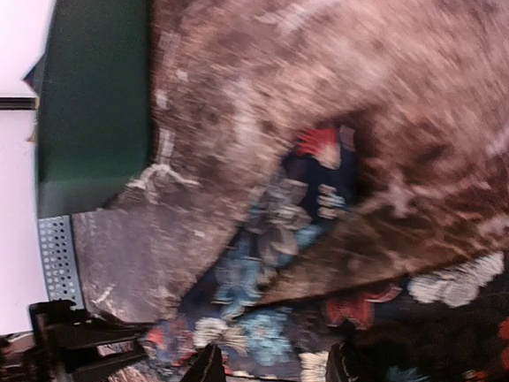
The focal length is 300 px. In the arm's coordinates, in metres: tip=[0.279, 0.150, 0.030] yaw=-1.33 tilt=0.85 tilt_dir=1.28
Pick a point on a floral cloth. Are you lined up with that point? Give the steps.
Floral cloth: pixel (266, 338)
Spot straight below the gripper: (312, 338)
Gap right in the picture ≈ -0.024 m
Gap up in the picture ≈ -0.009 m
Picture right, in the arm's axes = (cos(yaw), sin(yaw)) = (cos(-1.33), sin(-1.33)) = (0.238, -0.971)
Picture up, in the arm's axes = (-sin(yaw), cos(yaw)) = (0.971, 0.238)
Move = gap right · picture right + gap up · picture up = -0.024 · (0.238, -0.971) + (-0.009) · (0.971, 0.238) = (-0.014, 0.021) m
New position = tip + move = (0.279, 0.150) + (-0.014, 0.021) = (0.265, 0.171) m
Distance to move = √((-0.014)² + 0.021²) = 0.025 m
Lined up (within 0.02 m)? 0.025 ≥ 0.02, so no
